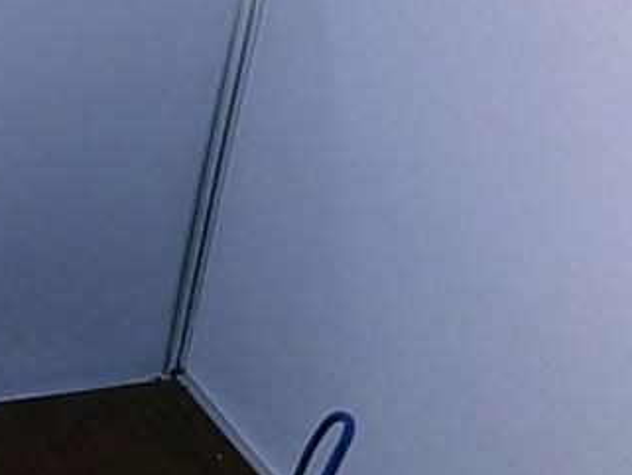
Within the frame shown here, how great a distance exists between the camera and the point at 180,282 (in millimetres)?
1081

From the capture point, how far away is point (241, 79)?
0.97 m

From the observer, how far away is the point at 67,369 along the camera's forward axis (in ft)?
3.30

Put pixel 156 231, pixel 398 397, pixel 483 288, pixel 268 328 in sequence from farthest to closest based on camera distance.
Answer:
pixel 156 231 > pixel 268 328 > pixel 398 397 > pixel 483 288

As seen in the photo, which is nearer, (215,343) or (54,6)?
(54,6)

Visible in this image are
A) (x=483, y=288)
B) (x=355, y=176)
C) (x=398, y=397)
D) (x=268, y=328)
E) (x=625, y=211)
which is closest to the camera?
(x=625, y=211)

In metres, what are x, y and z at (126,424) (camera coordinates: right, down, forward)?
(-0.276, 0.273, 0.927)

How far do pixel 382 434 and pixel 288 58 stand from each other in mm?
508

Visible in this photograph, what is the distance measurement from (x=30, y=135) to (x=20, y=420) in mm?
399

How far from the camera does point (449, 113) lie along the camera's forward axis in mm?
696

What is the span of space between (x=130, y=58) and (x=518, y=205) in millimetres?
551

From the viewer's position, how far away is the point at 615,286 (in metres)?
0.56

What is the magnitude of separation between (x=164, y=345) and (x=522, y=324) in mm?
681

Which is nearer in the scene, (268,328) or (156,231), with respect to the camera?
(268,328)

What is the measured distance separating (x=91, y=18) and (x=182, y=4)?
0.13m

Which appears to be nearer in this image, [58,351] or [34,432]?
[34,432]

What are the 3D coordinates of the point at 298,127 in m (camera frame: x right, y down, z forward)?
(-0.023, -0.147, 0.885)

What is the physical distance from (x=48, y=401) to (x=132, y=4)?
582 mm

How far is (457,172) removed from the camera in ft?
2.26

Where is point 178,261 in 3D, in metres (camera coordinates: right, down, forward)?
(-0.223, 0.037, 1.066)

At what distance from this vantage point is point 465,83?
2.224ft

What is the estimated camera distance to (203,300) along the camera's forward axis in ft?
3.50

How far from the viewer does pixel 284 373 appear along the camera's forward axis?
91.2cm
